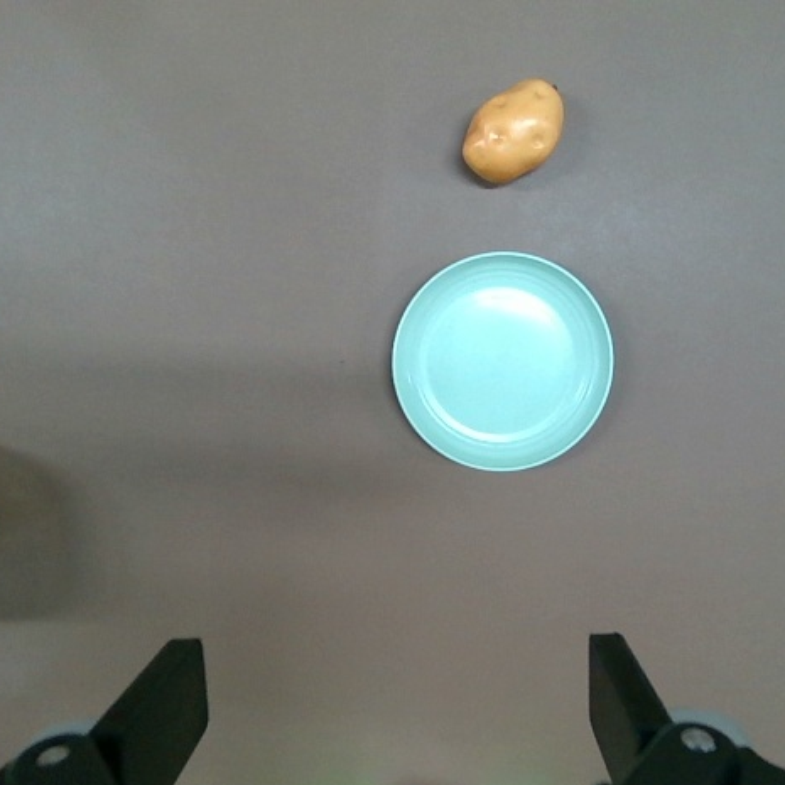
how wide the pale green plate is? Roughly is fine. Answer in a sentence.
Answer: It measures about 199 mm.
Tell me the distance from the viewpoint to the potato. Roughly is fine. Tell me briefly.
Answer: Looks like 518 mm.
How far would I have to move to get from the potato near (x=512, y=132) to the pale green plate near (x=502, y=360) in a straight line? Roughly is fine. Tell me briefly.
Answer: Estimated: 193 mm.
